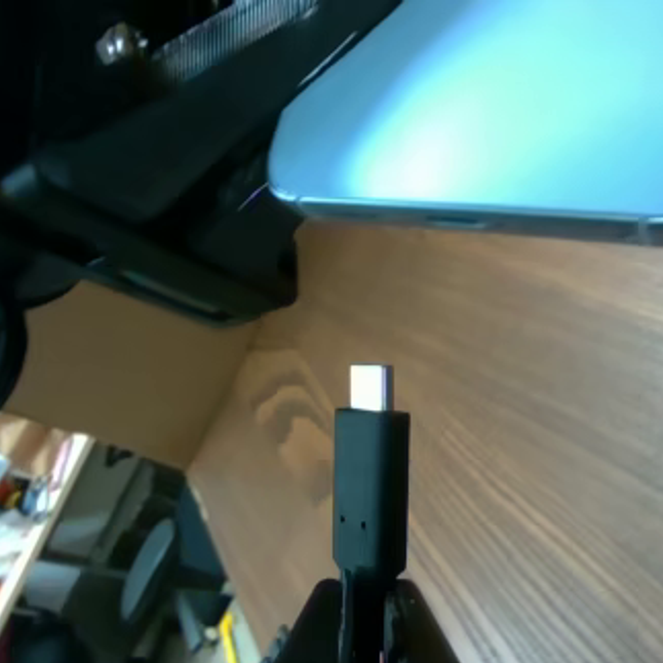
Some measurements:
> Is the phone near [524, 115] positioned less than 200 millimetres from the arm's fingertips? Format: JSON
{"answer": true}
